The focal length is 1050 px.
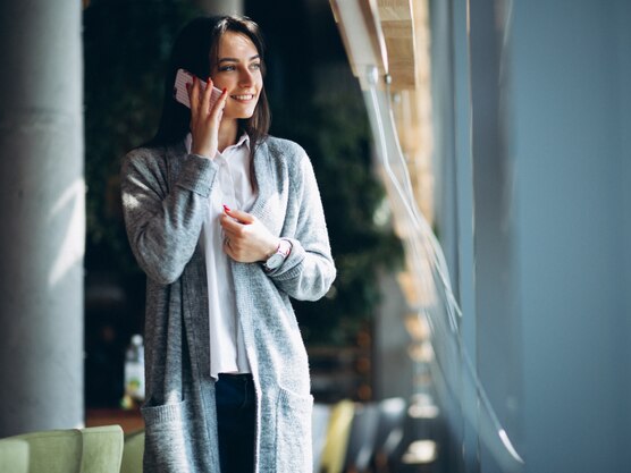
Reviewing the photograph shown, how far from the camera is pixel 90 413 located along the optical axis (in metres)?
5.73

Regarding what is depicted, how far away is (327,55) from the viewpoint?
15.3 m

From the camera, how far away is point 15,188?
4062 mm

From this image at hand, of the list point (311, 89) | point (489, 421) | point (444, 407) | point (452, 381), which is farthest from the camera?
point (311, 89)

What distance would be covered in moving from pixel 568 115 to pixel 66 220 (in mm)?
2913

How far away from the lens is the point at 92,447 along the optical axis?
2541 mm

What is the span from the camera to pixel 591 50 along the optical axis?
1.59 meters

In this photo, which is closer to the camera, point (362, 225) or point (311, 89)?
point (362, 225)

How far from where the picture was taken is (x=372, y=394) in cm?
1433

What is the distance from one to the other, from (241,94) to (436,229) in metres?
6.47

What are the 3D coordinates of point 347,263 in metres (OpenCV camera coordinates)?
(0.30, 0.25, 9.64)

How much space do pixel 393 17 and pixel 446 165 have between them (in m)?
3.75

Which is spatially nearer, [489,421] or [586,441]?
[586,441]

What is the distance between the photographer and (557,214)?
164 centimetres

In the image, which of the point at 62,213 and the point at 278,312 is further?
the point at 62,213

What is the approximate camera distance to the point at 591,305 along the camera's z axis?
161 centimetres

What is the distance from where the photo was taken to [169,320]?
1.86 m

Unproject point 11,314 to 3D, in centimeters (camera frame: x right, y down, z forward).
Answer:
(-117, 30, 405)

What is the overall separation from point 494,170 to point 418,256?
6.64 feet

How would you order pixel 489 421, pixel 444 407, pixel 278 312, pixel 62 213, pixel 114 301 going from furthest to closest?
pixel 114 301 → pixel 444 407 → pixel 62 213 → pixel 489 421 → pixel 278 312

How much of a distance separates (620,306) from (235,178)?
2.56 feet

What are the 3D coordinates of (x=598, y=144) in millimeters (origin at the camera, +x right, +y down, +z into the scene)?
(428, -139, 1592)

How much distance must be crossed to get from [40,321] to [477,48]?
80.9 inches
